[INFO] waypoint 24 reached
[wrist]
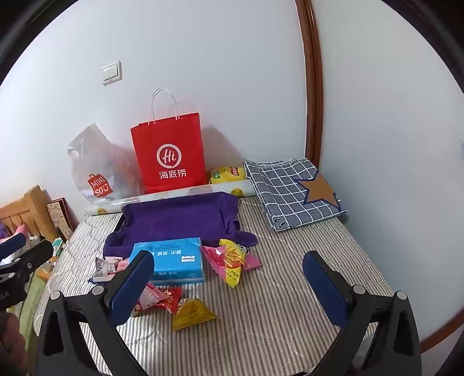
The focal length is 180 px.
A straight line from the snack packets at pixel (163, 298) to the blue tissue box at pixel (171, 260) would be 0.08 m long.
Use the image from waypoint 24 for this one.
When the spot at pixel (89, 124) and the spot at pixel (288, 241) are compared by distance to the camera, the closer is the spot at pixel (288, 241).
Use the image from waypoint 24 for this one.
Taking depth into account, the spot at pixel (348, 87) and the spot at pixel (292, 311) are 0.65 m apart.
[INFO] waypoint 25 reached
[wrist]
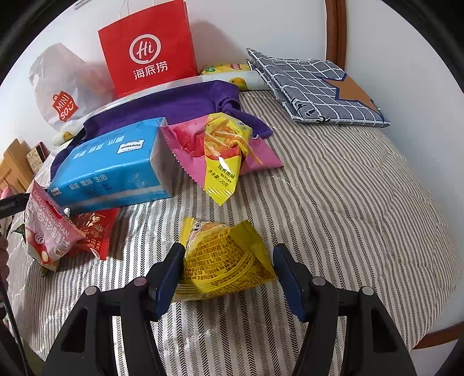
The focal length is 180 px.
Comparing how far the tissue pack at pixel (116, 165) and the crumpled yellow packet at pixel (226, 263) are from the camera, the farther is the tissue pack.
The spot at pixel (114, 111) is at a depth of 0.32 m.
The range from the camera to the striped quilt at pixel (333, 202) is 0.15 m.
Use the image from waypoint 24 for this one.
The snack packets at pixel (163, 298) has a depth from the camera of 0.26 m.
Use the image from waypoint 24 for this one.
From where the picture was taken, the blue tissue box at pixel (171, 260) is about 0.31 m away.
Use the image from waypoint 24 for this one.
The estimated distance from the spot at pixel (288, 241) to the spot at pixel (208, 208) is 0.25 m.
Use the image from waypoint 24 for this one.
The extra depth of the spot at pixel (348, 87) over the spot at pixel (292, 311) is 0.13 m.
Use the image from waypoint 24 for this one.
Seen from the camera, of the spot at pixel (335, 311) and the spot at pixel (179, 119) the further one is the spot at pixel (179, 119).
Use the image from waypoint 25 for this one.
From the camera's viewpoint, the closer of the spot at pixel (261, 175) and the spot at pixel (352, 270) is the spot at pixel (352, 270).
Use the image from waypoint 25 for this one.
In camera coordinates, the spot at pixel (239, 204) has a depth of 0.16 m.
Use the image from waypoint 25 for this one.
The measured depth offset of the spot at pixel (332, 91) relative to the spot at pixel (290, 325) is 0.19 m.
